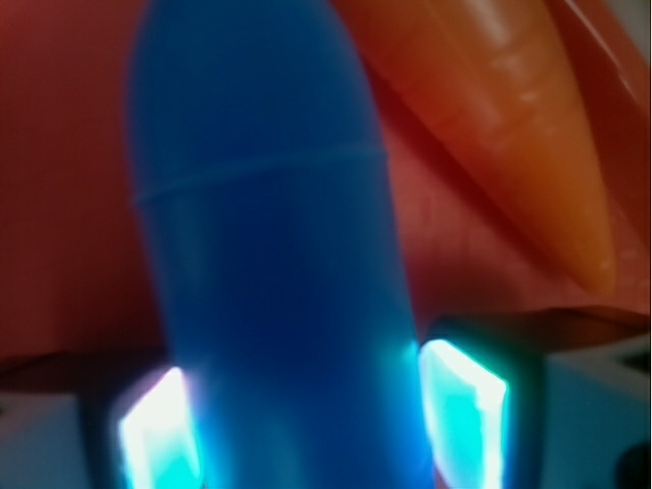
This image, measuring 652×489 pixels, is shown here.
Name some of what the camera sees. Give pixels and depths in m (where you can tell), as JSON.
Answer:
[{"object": "carrot", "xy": [508, 132], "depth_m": 0.057}, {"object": "blue bottle", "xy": [274, 256]}]

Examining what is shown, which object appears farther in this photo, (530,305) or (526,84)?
(530,305)

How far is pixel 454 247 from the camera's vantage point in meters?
0.07

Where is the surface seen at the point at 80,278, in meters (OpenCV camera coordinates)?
(-0.046, 0.006, 0.065)

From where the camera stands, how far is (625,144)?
0.07m

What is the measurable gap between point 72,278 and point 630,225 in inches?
4.94

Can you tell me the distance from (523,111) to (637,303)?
6.3 cm

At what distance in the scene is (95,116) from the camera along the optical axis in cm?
6.1

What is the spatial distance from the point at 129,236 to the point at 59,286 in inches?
0.72

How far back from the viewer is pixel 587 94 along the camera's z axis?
67mm

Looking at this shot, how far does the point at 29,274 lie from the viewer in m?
0.06

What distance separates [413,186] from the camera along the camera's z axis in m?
0.07

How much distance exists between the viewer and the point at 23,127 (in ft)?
0.20

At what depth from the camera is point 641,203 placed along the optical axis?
7.2cm

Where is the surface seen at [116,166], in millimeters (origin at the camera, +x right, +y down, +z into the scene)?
(-37, -16, 63)
